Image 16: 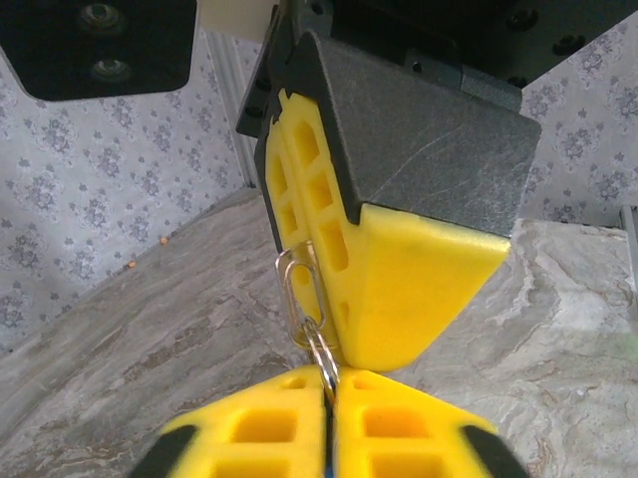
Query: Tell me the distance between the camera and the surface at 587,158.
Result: Approx. 23.8in
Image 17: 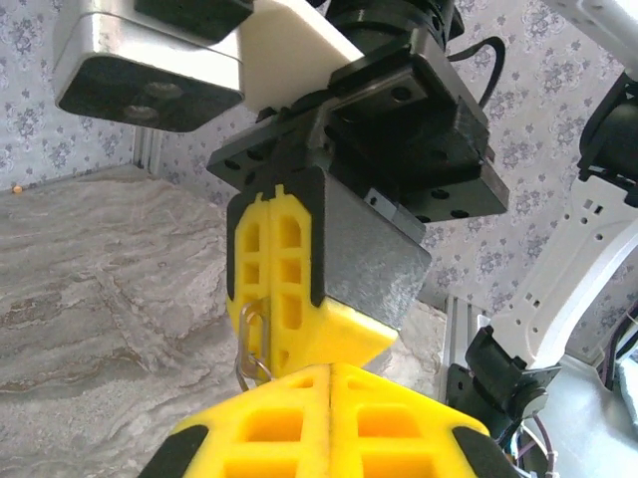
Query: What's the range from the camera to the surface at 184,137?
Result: Approx. 33.8in
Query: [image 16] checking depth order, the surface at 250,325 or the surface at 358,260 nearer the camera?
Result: The surface at 358,260
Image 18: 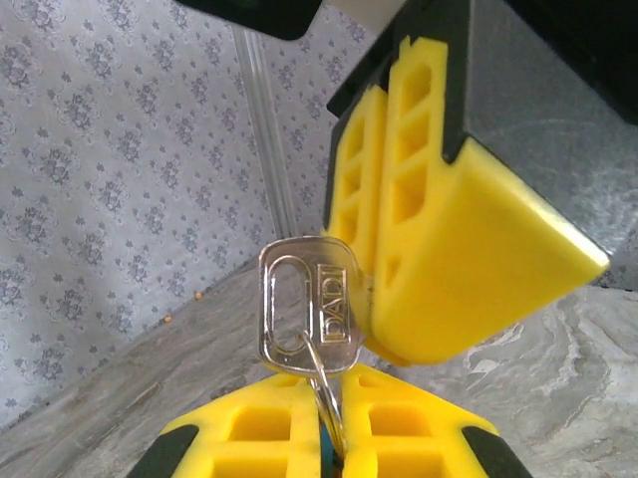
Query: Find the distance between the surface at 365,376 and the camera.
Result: Approx. 3.2in
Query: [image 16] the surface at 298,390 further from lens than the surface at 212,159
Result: Nope
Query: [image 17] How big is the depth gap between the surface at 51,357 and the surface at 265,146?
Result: Approx. 10.3in
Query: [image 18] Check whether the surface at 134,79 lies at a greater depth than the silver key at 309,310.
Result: Yep
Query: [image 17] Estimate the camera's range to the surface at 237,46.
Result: Approx. 4.1in
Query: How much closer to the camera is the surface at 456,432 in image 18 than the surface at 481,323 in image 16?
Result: 15.3in
